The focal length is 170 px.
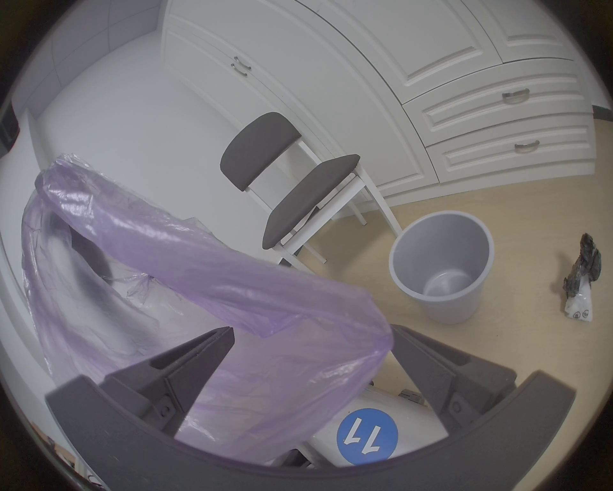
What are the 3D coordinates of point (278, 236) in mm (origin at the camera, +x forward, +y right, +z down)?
(455, -80, -27)

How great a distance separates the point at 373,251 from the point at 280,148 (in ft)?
2.101

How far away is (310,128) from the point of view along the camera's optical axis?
68.7 cm

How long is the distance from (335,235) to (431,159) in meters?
0.713

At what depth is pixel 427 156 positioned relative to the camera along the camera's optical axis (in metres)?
0.521

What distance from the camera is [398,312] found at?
1.610ft

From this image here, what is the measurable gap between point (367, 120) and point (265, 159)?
46.3cm

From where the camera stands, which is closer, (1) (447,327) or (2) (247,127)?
(1) (447,327)

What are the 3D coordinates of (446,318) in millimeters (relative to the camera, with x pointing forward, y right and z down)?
(308, 340, 177)

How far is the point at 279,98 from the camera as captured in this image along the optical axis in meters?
0.601

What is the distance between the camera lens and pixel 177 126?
77.8 centimetres

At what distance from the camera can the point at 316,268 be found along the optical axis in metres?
1.010

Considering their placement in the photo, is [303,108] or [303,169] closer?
[303,108]

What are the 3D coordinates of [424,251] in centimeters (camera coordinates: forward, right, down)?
(40.8, 33.1, 1.4)

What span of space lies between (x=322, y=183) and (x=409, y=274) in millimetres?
350

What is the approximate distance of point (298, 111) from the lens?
0.629 meters

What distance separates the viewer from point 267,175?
3.986 feet

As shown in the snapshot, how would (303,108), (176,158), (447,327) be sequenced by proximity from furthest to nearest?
(176,158)
(303,108)
(447,327)

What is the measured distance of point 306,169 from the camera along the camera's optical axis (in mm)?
931

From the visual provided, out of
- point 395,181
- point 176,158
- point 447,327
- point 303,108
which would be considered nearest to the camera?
point 447,327

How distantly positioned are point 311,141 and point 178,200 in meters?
0.862

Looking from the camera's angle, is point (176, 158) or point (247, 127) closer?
point (247, 127)

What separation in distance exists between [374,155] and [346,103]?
0.836 feet
